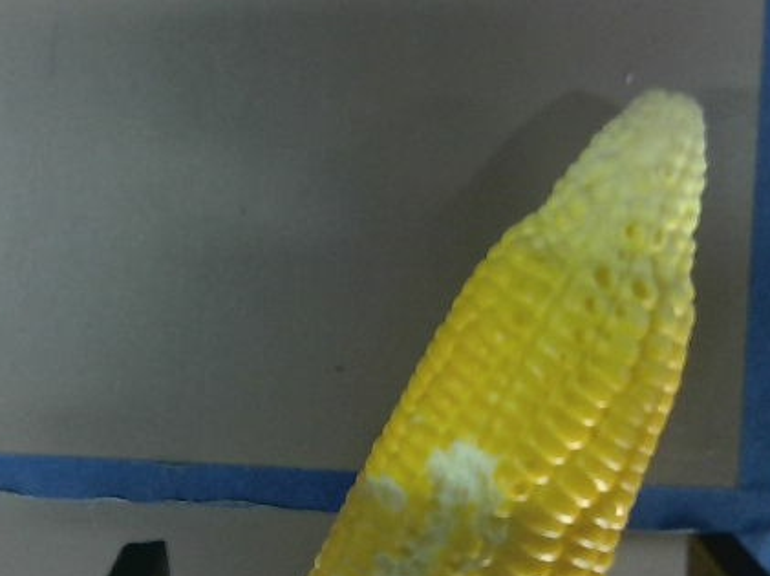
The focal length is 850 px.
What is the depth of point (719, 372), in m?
0.177
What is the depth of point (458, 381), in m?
0.147
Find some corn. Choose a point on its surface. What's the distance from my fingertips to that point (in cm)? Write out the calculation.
Where the fingertips would meet: pixel (422, 556), depth ≈ 16.0 cm
Corn: pixel (458, 573), depth ≈ 14.1 cm
Ahead = object depth - fingertip depth = 14.1 - 16.0 = -1.9 cm
Right of the fingertips ≈ 0.5 cm
Down from the fingertips ≈ -0.4 cm
Total distance = √(ahead² + right² + down²) = √((-1.9)² + 0.5² + (-0.4)²) = 2.0 cm
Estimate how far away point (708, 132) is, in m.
0.172
